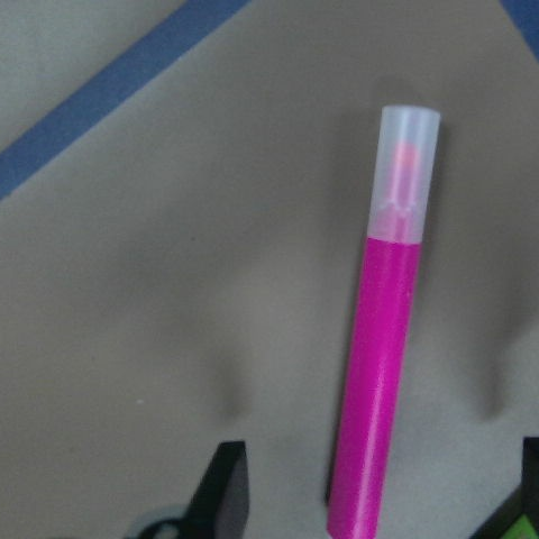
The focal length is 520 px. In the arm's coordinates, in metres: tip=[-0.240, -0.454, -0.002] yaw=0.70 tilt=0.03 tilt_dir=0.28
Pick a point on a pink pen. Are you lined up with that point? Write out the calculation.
Pink pen: at (410, 128)
Where the gripper would land: (382, 457)
Gap right in the image ≈ 0.007 m
Gap up in the image ≈ 0.097 m
Image right, in the arm's axes = (cos(yaw), sin(yaw)) = (cos(0.70), sin(0.70)) = (0.765, 0.644)
Image up, in the arm's axes = (-sin(yaw), cos(yaw)) = (-0.644, 0.765)
Move = gap right * image right + gap up * image up = 0.007 * (0.765, 0.644) + 0.097 * (-0.644, 0.765) = (-0.057, 0.079) m
Target = tip + move = (-0.240, -0.454) + (-0.057, 0.079) = (-0.297, -0.375) m
Distance to move = sqrt((-0.057)^2 + 0.079^2) = 0.097 m
Lined up (within 0.02 m)? 0.097 >= 0.02, so no
